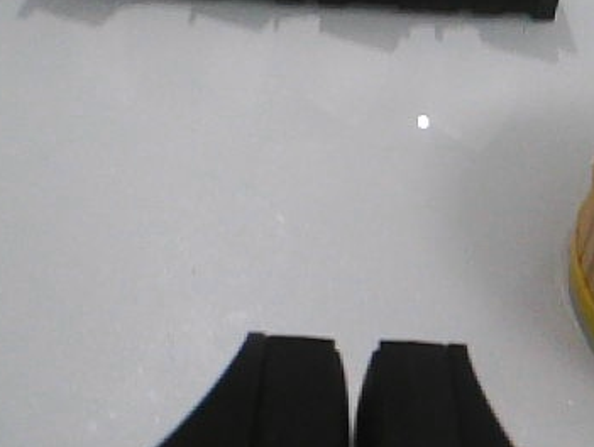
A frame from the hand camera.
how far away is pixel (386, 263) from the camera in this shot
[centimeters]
Depth: 44.6 cm.
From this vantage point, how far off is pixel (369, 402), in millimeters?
It's 106 mm away.
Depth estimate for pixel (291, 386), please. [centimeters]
Somewhere near 10.4 cm.
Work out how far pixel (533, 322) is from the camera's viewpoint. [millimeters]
418 mm or so.
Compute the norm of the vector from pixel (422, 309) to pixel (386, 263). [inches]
Best guess: 1.4 in.
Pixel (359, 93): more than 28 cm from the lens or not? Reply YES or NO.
YES
